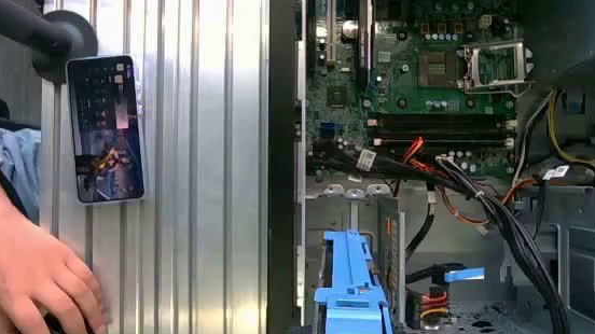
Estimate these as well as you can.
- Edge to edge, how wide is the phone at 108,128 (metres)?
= 0.075
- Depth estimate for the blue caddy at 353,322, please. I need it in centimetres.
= 12.4
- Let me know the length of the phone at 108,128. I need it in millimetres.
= 160
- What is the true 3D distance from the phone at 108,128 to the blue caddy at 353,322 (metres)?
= 0.440
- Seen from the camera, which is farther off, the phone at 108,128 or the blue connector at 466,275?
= phone
